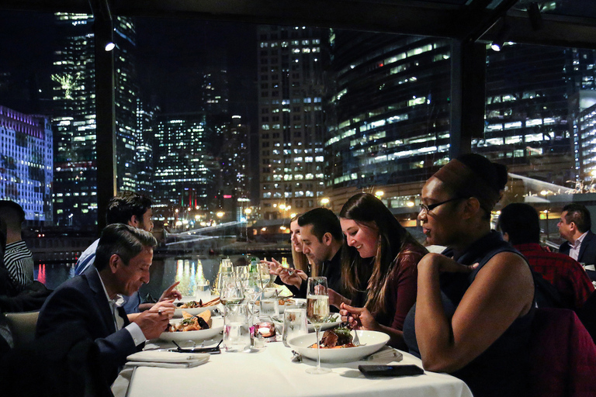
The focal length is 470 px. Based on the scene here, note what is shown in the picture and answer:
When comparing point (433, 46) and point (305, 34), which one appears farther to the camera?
point (305, 34)

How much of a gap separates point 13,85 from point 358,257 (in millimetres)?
5832

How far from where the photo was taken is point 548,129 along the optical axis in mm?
8258

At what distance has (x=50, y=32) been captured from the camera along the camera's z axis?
6465 mm

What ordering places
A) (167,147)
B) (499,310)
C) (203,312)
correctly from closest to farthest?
1. (499,310)
2. (203,312)
3. (167,147)

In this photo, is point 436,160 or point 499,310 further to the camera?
point 436,160

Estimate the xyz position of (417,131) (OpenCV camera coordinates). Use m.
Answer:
(2.21, -1.25, 8.68)

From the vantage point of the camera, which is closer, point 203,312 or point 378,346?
point 378,346

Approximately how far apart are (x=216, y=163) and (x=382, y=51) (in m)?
8.06

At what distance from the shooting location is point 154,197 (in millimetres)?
3799

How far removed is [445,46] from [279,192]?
34.0 ft

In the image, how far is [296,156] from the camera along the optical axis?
14.6 metres

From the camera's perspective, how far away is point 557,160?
874 centimetres

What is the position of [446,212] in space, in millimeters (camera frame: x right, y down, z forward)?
(484, 47, 1521)

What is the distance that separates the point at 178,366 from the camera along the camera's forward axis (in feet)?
4.65

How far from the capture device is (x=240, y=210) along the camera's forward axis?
17188 mm

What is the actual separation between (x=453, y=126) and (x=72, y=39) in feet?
12.7

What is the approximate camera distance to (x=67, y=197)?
567 centimetres

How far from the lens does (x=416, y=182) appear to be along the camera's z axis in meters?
9.81

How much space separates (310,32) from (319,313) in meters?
9.15

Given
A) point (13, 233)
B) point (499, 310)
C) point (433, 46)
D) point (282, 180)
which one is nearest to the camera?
point (499, 310)

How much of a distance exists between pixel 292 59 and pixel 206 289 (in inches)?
302

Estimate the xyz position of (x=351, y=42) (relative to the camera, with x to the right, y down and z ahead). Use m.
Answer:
(0.95, -2.76, 8.25)
